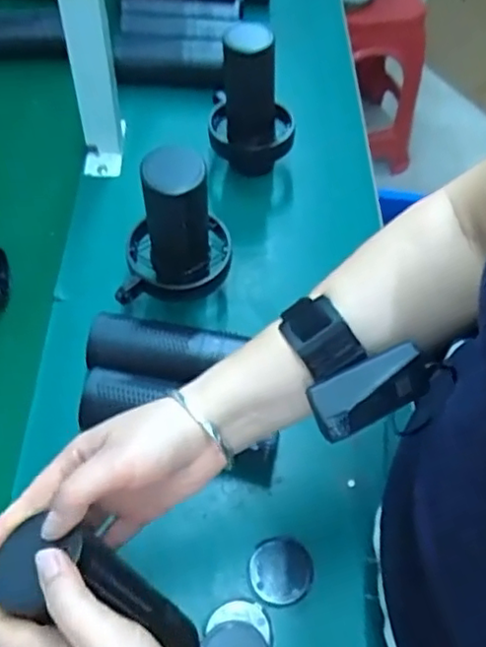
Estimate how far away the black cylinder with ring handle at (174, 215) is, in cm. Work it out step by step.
Edges: (191, 148), (163, 299)
Actual span ≈ 13.6 cm
Apparent span = sqrt((191 - 163)^2 + (299 - 148)^2) = 154 px
Focal length ≈ 640 px
Depth = focal length * actual span / apparent span = 640 * 13.6 / 154 = 56.5 cm
